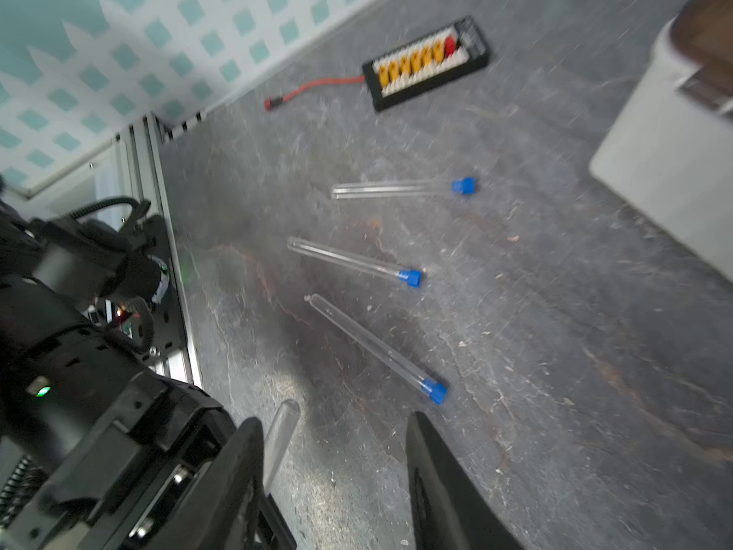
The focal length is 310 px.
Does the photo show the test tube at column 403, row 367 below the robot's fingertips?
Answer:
No.
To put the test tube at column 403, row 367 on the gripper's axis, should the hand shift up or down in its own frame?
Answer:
Down.
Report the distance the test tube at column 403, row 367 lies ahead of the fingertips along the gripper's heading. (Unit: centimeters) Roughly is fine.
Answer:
Approximately 16 centimeters.
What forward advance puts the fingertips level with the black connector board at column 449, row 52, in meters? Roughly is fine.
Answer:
Approximately 0.39 meters.
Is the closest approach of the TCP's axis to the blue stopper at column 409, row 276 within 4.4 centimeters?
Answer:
No.
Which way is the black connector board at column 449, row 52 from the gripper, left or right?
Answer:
Right.
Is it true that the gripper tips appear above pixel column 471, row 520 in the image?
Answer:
Yes.
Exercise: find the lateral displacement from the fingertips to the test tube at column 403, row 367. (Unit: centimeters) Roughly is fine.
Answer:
7 centimeters right.
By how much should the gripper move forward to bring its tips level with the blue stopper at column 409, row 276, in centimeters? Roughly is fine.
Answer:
Approximately 22 centimeters.
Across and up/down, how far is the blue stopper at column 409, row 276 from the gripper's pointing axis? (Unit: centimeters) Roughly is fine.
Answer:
8 centimeters right / 6 centimeters down.
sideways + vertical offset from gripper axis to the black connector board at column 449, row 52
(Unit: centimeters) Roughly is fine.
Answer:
14 centimeters right / 14 centimeters up.
